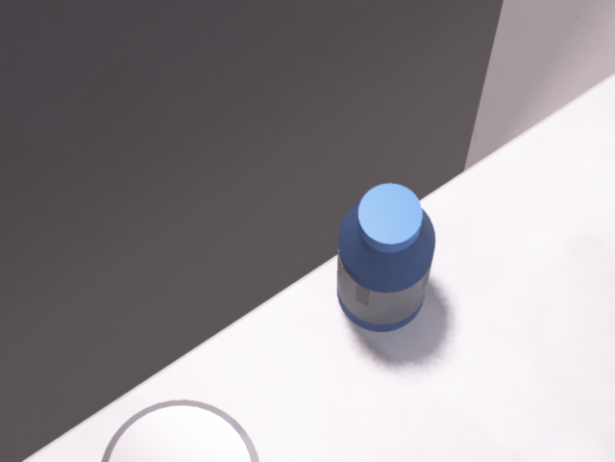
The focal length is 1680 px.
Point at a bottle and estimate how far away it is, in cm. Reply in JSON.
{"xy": [384, 259], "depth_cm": 79.9}
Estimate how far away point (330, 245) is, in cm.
148.6
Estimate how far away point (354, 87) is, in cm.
118.4
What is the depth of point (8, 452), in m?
1.417
